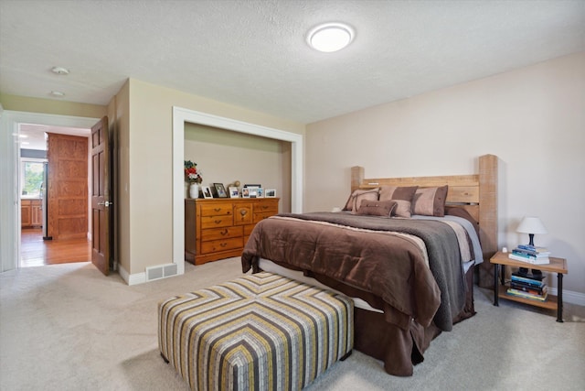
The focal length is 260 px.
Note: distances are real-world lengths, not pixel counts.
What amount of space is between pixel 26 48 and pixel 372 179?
4119 mm

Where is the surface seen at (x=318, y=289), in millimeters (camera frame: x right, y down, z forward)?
(181, 653, 1809)

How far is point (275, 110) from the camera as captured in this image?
4.18 metres

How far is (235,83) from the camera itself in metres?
3.14

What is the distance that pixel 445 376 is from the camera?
147 cm

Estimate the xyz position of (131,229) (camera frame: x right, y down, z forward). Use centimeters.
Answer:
(-184, 39, 298)

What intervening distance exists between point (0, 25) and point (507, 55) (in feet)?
14.2

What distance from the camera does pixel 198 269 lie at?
352 centimetres

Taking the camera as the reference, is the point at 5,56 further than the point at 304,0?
Yes

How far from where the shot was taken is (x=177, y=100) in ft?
11.0

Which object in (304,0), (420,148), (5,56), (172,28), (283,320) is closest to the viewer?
(283,320)

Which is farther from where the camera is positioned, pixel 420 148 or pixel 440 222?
pixel 420 148

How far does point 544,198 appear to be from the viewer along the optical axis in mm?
2611

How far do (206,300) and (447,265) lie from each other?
5.16ft

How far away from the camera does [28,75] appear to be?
288cm

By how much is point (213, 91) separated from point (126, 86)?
976 mm

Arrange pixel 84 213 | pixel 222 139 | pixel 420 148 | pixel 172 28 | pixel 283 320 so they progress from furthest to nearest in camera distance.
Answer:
pixel 84 213 > pixel 222 139 > pixel 420 148 > pixel 172 28 > pixel 283 320

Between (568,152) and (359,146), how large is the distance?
2.34 m

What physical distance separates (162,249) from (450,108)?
398 centimetres

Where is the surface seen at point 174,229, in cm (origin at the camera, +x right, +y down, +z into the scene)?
(-150, 43, 331)

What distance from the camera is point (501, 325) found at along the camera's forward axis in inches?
80.3

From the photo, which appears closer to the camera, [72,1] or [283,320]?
[283,320]

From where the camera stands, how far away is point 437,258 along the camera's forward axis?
1.60m
